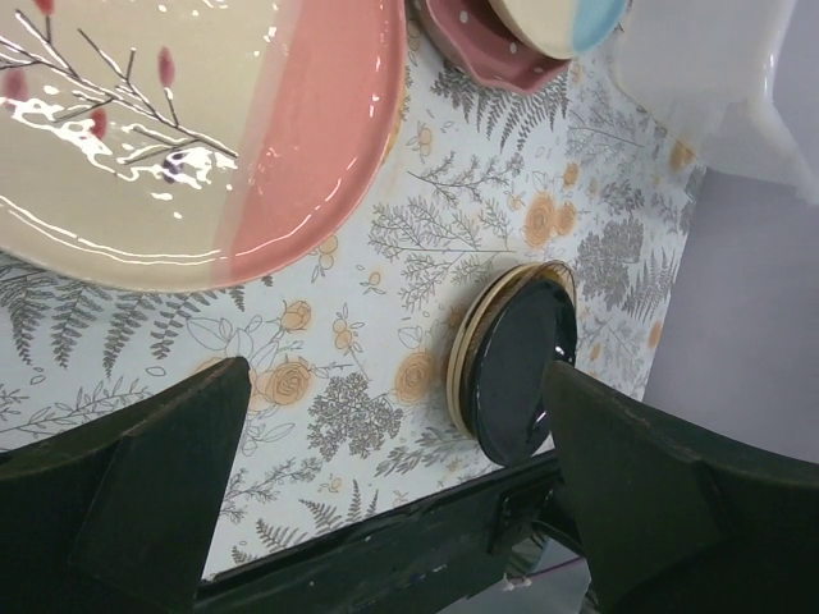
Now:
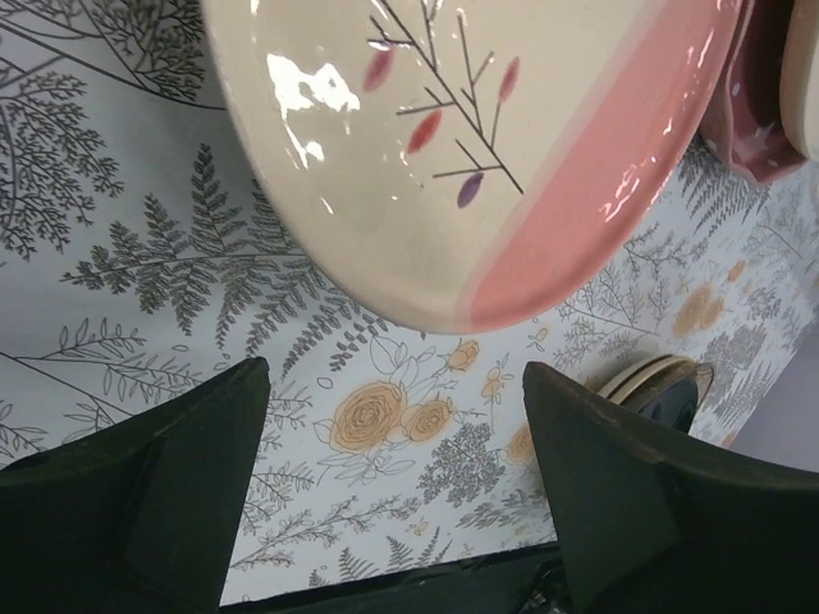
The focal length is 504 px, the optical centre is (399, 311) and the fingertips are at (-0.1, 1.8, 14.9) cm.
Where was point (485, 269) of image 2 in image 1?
[230, 228]
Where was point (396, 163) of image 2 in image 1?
[79, 160]
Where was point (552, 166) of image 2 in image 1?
[259, 126]
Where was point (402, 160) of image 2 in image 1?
[84, 157]
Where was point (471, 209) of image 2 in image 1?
[185, 179]
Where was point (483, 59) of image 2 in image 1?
[126, 57]
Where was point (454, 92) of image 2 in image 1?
[109, 90]
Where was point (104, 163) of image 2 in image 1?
out of view
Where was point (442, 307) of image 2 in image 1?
[195, 269]
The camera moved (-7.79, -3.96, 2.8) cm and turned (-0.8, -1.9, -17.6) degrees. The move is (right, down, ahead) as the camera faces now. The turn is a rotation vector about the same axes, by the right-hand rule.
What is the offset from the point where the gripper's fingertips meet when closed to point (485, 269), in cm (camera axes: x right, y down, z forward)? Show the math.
Same point in image 1: (230, 228)
Lens distortion: small
With the camera's turn undone = (230, 228) rotated by (0.8, 1.9, 17.6) degrees = (281, 177)
Shift in x = 281 - 485 = -204 px
Pixels from centre = 281 - 399 = -118 px
Depth = (focal length · move right - pixels from centre · move ahead) / shift = (504 · (-7.79) - (-118) · 2.8) / (-204) = (-3926.16 - (-330.4)) / (-204) = -3595.76 / (-204) = 17.6 cm
Right of the camera = (x - centre x) · depth / focal length = (485 - 399) · 17.6 / 504 = 3.0 cm
Down from the camera = (y - centre y) · depth / focal length = (269 - 311) · 17.6 / 504 = -1.5 cm
From the fingertips = (right, down, depth) - fingertips = (3.0, -1.5, 17.6) - (-0.1, 1.8, 14.9) = (3.1, -3.3, 2.7) cm
Between the fingers? no
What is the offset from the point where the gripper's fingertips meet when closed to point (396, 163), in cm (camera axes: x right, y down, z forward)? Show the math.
Same point in image 1: (79, 160)
Lens distortion: small
With the camera's turn undone = (79, 160) rotated by (0.8, 1.9, 17.6) degrees = (160, 69)
Shift in x = 160 - 396 = -236 px
Pixels from centre = 160 - 399 = -239 px
Depth = (focal length · move right - pixels from centre · move ahead) / shift = (504 · (-7.79) - (-239) · 2.8) / (-236) = (-3926.16 - (-669.2)) / (-236) = -3256.96 / (-236) = 13.8 cm
Right of the camera = (x - centre x) · depth / focal length = (396 - 399) · 13.8 / 504 = -0.1 cm
Down from the camera = (y - centre y) · depth / focal length = (163 - 311) · 13.8 / 504 = -4.1 cm
From the fingertips = (right, down, depth) - fingertips = (-0.1, -4.1, 13.8) - (-0.1, 1.8, 14.9) = (0.0, -5.9, -1.1) cm
Between the fingers? no
